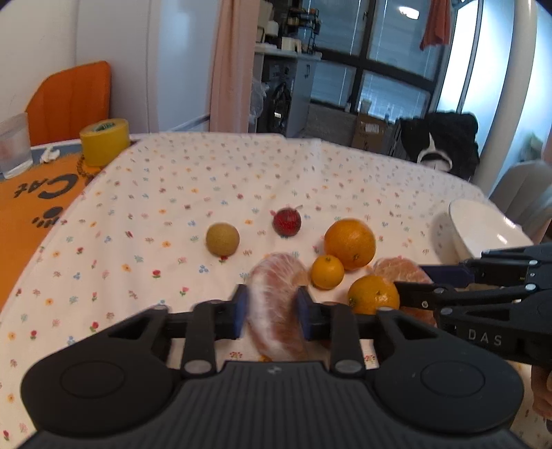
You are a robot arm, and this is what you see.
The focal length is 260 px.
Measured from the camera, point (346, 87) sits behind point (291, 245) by 212.5 centimetres.
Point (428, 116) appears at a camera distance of 99.6 centimetres.
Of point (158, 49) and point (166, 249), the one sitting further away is point (158, 49).
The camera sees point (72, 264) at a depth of 16.5 centimetres.
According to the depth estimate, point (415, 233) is 26.4 centimetres from the camera.
